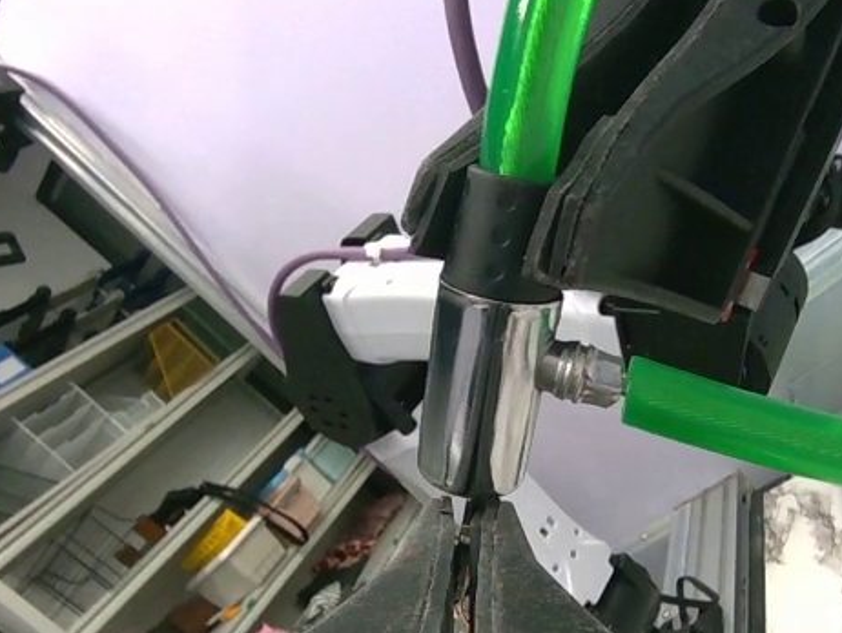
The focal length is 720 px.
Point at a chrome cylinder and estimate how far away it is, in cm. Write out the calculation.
Position in the image: (480, 405)
Opposite edges: (426, 385), (536, 403)
Apparent span = sqrt((536 - 426)^2 + (403 - 385)^2) = 111 px
Physical span ≈ 2.0 cm
Distance = focal length * physical span / apparent span = 720 * 2.0 / 111 = 13.0 cm
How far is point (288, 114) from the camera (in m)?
0.73
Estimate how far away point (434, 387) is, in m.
0.13
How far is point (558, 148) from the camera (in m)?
0.11
